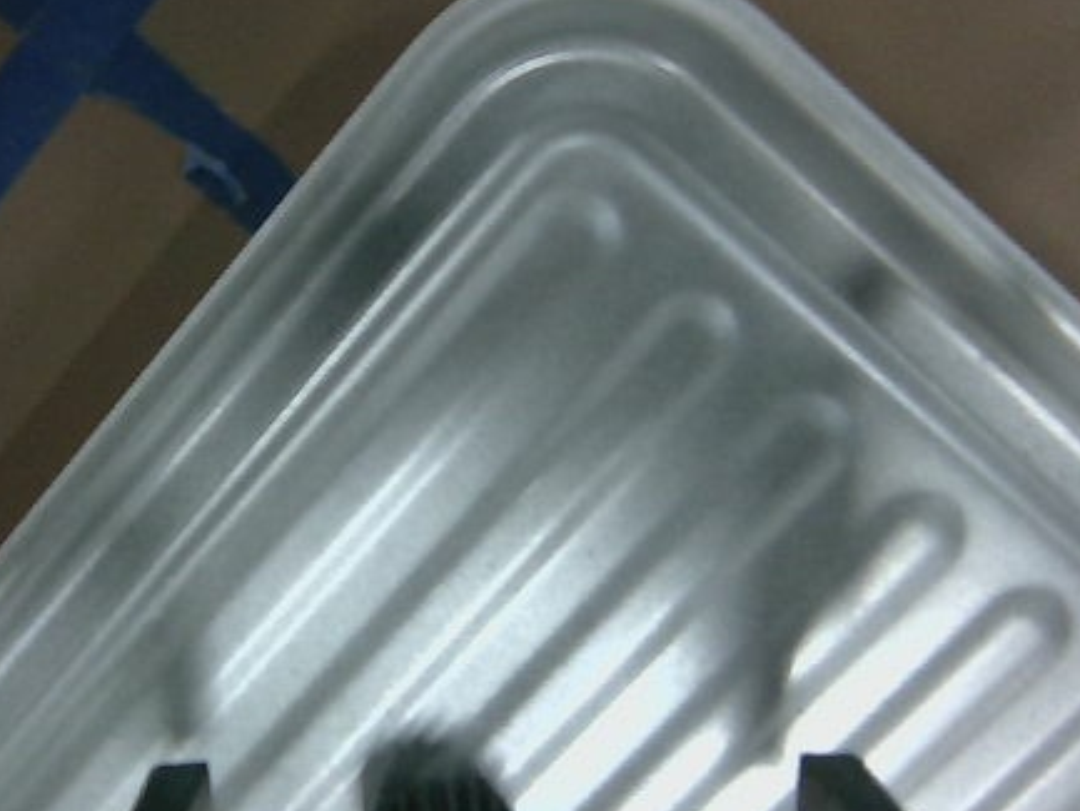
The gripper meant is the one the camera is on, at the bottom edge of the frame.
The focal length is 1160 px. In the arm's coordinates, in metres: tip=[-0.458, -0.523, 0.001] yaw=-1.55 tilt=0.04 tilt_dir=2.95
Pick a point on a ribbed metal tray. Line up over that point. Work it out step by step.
Ribbed metal tray: at (627, 435)
Spot straight below the gripper: (499, 802)
Gap right in the image ≈ 0.017 m
Gap up in the image ≈ 0.051 m
Image right, in the arm's axes = (cos(yaw), sin(yaw)) = (cos(-1.55), sin(-1.55)) = (0.021, -1.000)
Image up, in the arm's axes = (-sin(yaw), cos(yaw)) = (1.000, 0.021)
Move = gap right · image right + gap up · image up = 0.017 · (0.021, -1.000) + 0.051 · (1.000, 0.021) = (0.051, -0.016) m
Goal = tip + move = (-0.458, -0.523) + (0.051, -0.016) = (-0.407, -0.539) m
Length of the move = √(0.051² + (-0.016)²) = 0.053 m
Lined up before moving (within 0.02 m)? 0.053 ≥ 0.02, so no
